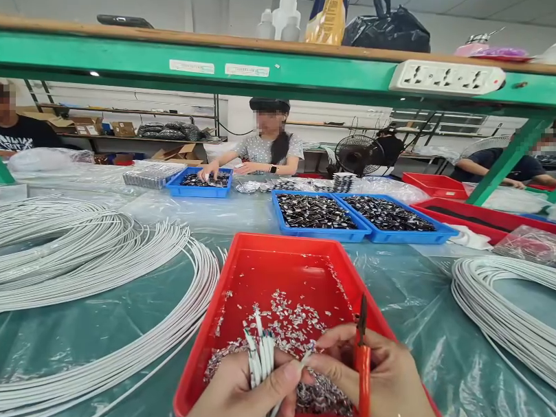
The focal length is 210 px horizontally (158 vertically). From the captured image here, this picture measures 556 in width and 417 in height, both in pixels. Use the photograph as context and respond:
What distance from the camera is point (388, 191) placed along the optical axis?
3.081 ft

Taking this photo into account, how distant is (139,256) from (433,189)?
1326mm

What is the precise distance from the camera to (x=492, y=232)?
707mm

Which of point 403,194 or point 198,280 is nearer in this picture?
point 198,280

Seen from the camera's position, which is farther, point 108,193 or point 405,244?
point 108,193

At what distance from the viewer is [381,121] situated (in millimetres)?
3073

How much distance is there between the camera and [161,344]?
27.3 centimetres

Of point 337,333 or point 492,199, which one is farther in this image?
point 492,199

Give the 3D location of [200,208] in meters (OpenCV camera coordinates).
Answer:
(-0.273, 0.001, 0.729)

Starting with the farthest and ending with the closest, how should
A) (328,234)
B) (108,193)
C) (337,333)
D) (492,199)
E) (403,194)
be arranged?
(492,199) > (403,194) > (108,193) > (328,234) > (337,333)

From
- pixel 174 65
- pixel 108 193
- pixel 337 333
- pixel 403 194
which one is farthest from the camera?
pixel 403 194

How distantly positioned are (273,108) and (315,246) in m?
0.92

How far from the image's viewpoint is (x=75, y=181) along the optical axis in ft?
2.77

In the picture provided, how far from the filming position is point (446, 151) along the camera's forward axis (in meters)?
3.10

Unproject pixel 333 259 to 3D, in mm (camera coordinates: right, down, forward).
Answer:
(129, 162, 517)

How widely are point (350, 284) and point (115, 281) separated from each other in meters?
0.43

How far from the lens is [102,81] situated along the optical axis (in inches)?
23.51

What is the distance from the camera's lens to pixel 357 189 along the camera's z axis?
40.84 inches

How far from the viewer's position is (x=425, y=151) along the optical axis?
3.21 m

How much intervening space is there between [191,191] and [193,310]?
0.61m

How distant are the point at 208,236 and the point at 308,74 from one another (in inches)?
20.04

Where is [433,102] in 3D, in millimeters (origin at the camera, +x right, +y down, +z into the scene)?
(400, -365, 602)

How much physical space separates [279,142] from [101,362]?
1.24 metres
